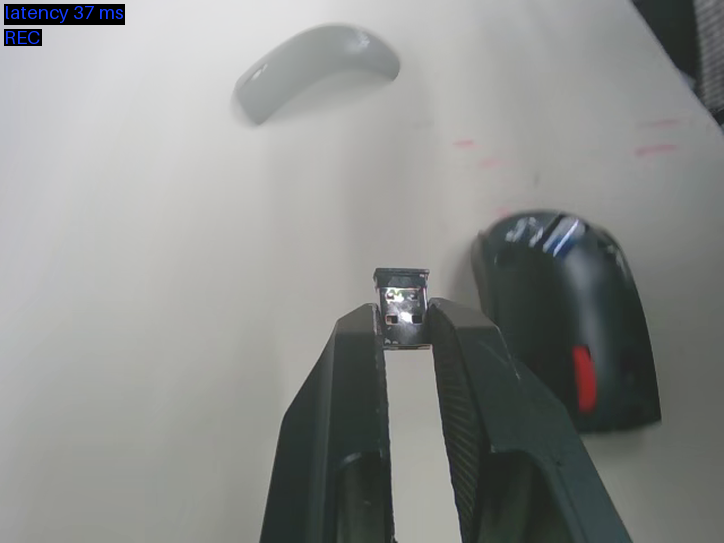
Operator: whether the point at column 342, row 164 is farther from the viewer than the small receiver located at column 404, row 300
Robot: yes
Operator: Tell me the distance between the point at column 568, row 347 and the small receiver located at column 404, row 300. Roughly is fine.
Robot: 9 centimeters
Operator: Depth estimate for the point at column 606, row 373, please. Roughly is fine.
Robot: 16 centimeters
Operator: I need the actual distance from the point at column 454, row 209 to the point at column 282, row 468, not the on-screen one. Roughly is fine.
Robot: 19 centimeters
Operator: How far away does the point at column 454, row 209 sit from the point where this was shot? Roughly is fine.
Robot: 23 centimeters
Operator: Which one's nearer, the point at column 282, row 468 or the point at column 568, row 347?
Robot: the point at column 282, row 468
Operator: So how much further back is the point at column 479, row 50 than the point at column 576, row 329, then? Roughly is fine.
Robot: 14 centimeters
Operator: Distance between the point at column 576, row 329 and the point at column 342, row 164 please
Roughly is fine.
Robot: 16 centimeters
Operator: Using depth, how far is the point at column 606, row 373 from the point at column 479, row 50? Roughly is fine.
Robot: 24 centimeters
